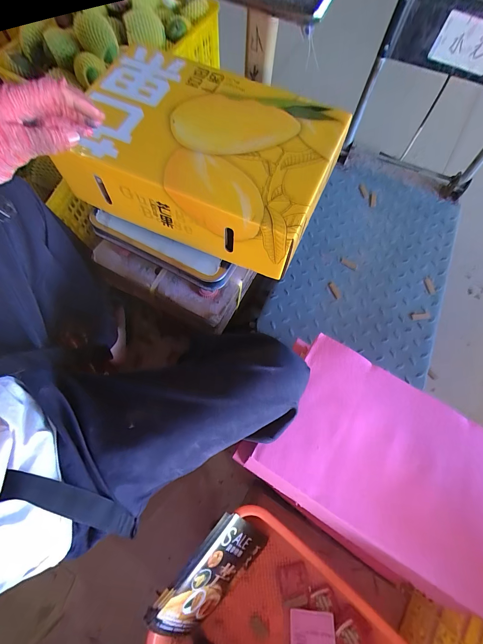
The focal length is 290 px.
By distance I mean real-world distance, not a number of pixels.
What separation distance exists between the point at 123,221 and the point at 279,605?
765 millimetres

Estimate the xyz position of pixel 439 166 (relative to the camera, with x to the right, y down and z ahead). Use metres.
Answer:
(0.810, -0.638, 1.185)

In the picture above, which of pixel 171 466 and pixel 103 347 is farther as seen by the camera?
pixel 103 347

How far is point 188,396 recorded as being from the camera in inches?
15.16

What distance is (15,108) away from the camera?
0.280 meters

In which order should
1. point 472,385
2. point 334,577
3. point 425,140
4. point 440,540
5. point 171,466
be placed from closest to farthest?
point 171,466, point 440,540, point 334,577, point 472,385, point 425,140

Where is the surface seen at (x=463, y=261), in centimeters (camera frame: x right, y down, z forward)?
(69.7, -19.1, 90.7)

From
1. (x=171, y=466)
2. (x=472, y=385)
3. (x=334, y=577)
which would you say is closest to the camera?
(x=171, y=466)

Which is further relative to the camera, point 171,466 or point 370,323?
point 370,323

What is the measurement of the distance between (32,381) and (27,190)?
335mm

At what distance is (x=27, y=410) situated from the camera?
0.366 metres

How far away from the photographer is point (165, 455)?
372 mm

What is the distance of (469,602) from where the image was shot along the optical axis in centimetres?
40.5

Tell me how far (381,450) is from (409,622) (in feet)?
1.118

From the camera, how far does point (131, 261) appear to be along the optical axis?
619mm

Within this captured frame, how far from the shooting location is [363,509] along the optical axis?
44.0 centimetres

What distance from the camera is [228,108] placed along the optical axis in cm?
49.5

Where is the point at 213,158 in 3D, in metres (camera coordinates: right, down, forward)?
(-0.042, -0.247, 0.436)

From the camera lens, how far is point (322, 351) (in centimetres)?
52.9

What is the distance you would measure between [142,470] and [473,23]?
1.112 meters

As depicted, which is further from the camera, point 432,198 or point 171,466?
point 432,198

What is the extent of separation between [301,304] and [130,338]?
48.6cm

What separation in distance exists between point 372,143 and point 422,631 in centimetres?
123.3
